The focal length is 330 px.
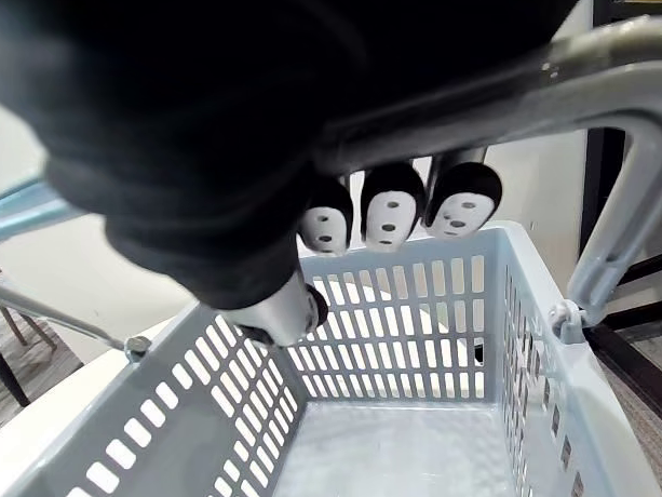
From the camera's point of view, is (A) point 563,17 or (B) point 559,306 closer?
(A) point 563,17

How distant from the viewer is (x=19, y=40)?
0.041 m

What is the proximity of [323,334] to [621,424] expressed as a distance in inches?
9.56

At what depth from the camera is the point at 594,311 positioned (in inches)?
5.14

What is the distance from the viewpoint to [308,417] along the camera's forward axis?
35.3 cm

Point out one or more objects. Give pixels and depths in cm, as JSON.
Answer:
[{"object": "basket handle", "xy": [573, 66], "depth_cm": 5.3}]

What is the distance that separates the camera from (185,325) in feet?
0.809

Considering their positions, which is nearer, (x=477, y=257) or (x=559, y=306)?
(x=559, y=306)

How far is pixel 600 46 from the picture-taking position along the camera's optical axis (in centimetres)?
5.4

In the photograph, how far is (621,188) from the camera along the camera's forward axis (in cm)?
9.0

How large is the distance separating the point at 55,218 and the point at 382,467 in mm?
325

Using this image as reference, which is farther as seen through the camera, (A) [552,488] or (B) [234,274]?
(A) [552,488]

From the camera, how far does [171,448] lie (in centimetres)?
21.5

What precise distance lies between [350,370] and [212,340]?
14.7 cm

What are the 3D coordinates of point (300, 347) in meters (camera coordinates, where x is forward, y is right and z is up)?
(0.336, -0.032, -0.103)

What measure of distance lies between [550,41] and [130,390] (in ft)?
0.830

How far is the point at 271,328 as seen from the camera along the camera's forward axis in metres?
0.100

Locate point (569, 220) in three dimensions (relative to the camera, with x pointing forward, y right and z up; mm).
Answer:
(675, 484, 55)
